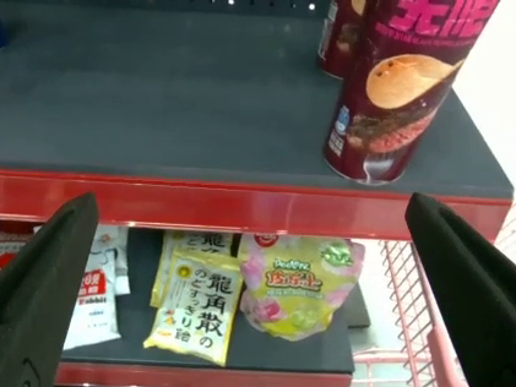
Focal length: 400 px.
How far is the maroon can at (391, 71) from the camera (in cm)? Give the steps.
Actual span ≈ 6.3 cm
Opposite edges: (353, 50), (442, 99)
Span in pixels = sqrt((442 - 353)^2 + (99 - 50)^2) = 102 px
Depth = focal length * actual span / span in pixels = 400 * 6.3 / 102 = 24.7 cm
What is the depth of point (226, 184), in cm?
29.9
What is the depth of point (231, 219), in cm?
30.7
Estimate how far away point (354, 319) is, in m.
1.237
